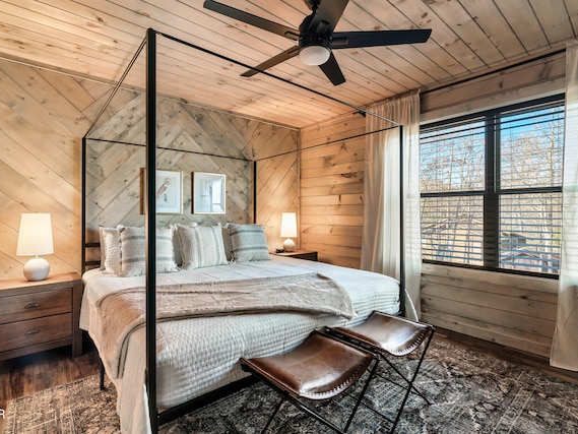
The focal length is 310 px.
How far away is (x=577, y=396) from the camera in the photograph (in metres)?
2.01

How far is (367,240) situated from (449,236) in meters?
0.86

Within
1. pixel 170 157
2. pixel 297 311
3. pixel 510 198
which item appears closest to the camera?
pixel 297 311

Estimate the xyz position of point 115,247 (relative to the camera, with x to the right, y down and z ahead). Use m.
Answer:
(-1.47, 0.26, 2.63)

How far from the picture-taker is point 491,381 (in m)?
2.17

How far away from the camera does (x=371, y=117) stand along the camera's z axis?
3.64m

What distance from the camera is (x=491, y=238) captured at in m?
2.90

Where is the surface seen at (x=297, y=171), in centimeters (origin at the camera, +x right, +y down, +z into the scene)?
(12, -68, 465)

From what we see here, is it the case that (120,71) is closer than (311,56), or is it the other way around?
(311,56)

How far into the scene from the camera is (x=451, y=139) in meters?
3.16

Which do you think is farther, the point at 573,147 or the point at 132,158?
the point at 132,158

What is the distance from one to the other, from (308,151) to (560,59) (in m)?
2.80

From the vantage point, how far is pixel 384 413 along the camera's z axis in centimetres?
180

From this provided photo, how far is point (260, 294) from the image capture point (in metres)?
1.93

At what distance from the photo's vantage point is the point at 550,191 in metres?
2.58

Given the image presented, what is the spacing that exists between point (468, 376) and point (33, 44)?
13.3ft

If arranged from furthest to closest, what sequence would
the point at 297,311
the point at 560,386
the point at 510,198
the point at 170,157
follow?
the point at 170,157 → the point at 510,198 → the point at 560,386 → the point at 297,311

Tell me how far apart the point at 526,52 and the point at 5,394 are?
4.50 m

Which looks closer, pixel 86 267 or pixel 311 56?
pixel 311 56

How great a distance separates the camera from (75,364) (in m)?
2.37

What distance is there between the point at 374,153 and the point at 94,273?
3015 millimetres

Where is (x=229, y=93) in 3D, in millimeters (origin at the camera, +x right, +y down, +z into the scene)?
(-648, -1336, 3375)

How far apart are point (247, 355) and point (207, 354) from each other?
219mm
